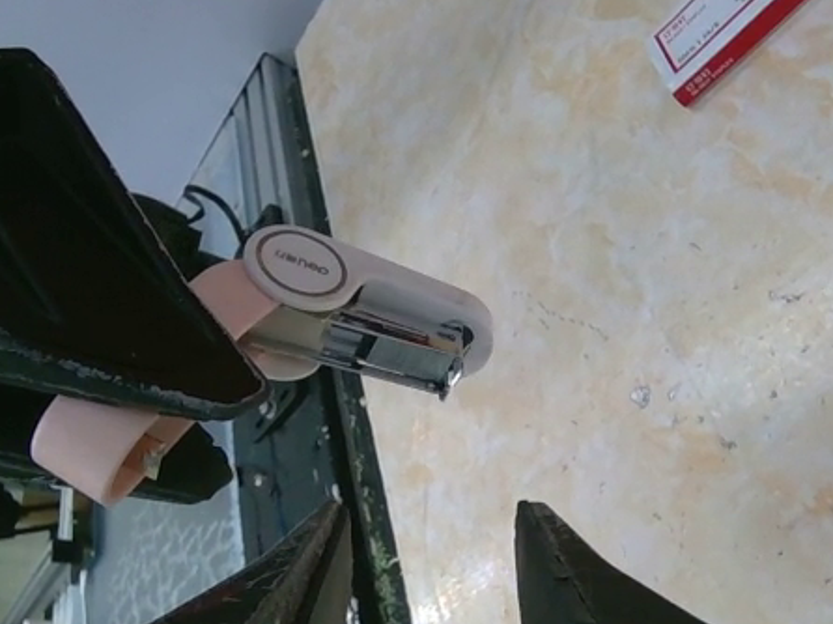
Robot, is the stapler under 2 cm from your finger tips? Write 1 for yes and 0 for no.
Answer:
0
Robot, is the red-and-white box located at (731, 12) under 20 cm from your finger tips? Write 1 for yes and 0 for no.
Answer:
0
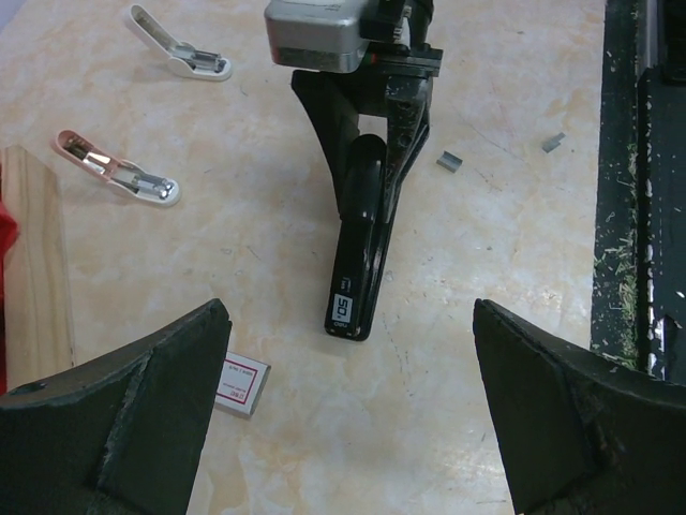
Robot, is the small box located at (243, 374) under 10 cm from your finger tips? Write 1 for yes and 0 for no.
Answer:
0
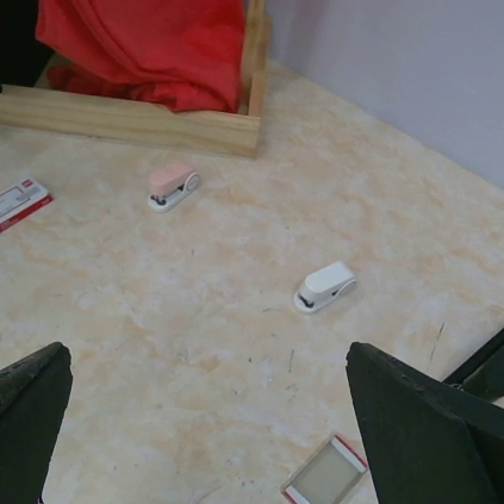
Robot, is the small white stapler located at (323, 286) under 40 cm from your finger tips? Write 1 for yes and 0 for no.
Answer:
1
